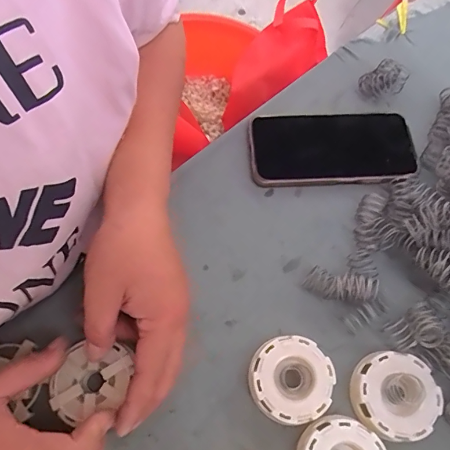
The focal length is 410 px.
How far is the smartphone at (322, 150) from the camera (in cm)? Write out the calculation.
Opposite edges: (250, 152), (413, 145)
True span across the line of sight ≈ 16.8 cm
Span in the image = √((413 − 250)² + (152 − 145)²) = 163 px
Depth = focal length × true span ÷ span in the image = 410 × 16.8 ÷ 163 = 42.3 cm
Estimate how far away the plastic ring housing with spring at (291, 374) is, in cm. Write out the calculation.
Opposite edges: (291, 335), (291, 425)
True span across the line of sight ≈ 7.3 cm
Span in the image = 425 − 335 = 90 px
Depth = focal length × true span ÷ span in the image = 410 × 7.3 ÷ 90 = 33.3 cm
